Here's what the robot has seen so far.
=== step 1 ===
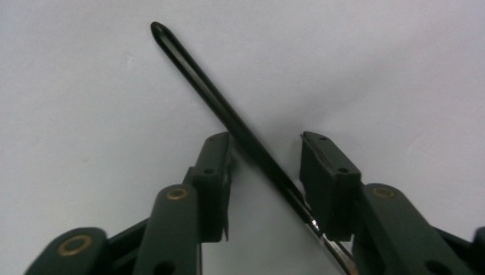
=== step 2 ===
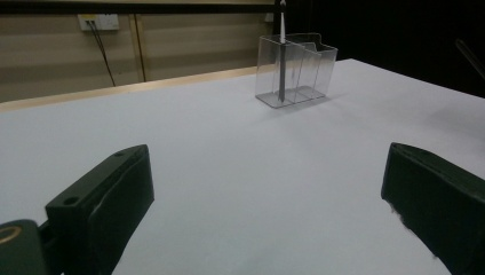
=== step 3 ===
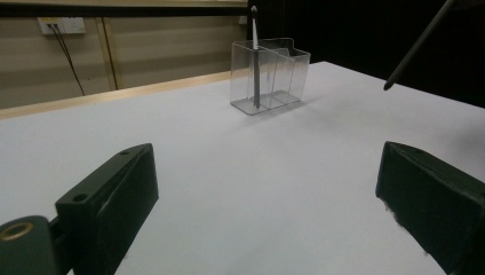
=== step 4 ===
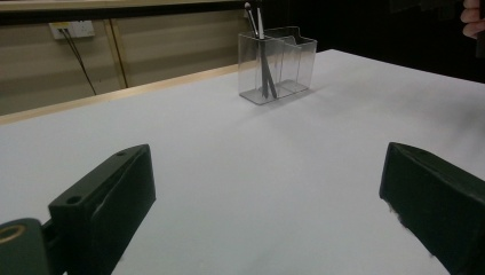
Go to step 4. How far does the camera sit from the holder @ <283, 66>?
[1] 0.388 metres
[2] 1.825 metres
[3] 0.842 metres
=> 1
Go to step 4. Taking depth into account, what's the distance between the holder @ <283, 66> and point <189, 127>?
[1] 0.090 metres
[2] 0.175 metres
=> 2
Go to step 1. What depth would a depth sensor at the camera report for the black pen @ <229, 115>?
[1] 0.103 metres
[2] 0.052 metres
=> 1
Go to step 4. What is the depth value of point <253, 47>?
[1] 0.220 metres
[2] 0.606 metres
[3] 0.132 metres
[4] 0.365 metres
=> 4
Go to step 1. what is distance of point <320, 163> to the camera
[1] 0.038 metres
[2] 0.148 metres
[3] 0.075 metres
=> 3
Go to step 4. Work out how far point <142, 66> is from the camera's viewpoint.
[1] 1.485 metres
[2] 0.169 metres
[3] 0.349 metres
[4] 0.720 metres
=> 1
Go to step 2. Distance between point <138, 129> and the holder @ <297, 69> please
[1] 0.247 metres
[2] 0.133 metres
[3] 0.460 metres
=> 1
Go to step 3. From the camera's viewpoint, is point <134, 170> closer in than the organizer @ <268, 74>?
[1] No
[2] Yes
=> 2
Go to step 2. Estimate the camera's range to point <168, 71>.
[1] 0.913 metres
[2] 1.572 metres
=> 2
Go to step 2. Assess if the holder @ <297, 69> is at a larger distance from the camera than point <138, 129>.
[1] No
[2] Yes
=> 2
